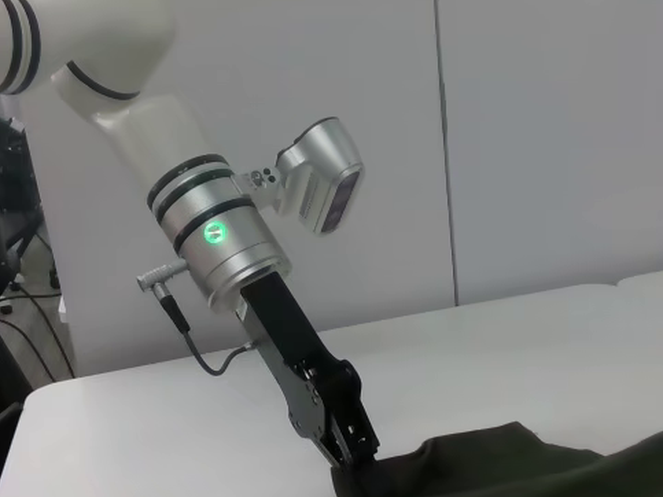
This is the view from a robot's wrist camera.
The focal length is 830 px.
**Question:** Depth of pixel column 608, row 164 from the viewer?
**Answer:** Pixel column 608, row 164 sits about 89.0cm away.

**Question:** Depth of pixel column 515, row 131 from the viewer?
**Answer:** Pixel column 515, row 131 sits about 86.3cm away.

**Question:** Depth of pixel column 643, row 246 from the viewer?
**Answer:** Pixel column 643, row 246 sits about 92.1cm away.

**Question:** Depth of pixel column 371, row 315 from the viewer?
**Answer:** Pixel column 371, row 315 sits about 88.1cm away.

